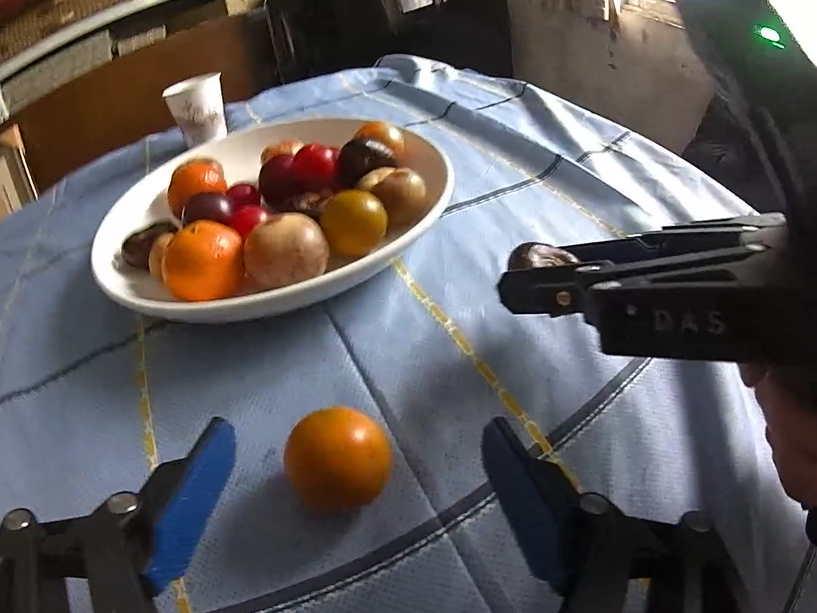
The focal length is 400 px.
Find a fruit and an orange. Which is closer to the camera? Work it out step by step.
Fruit: at (534, 254), depth ~ 16.7 cm
Orange: at (337, 458), depth ~ 12.2 cm
Compare the depths: 12.2 < 16.7
Closer: orange
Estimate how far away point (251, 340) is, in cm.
20.5
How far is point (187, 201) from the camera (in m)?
0.23
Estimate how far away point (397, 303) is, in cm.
21.2
